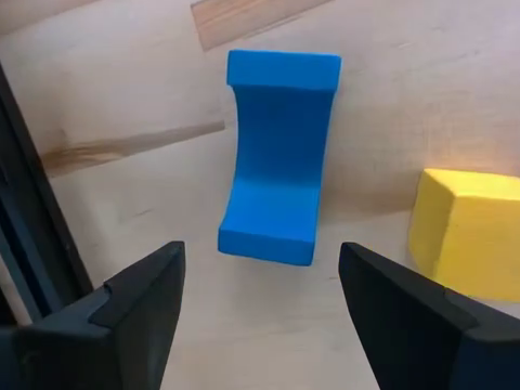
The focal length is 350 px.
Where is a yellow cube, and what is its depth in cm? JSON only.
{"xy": [495, 226], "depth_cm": 9.3}
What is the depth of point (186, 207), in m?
0.141
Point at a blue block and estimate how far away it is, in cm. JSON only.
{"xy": [288, 130], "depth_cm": 11.3}
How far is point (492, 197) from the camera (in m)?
0.091
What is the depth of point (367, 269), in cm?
8.8
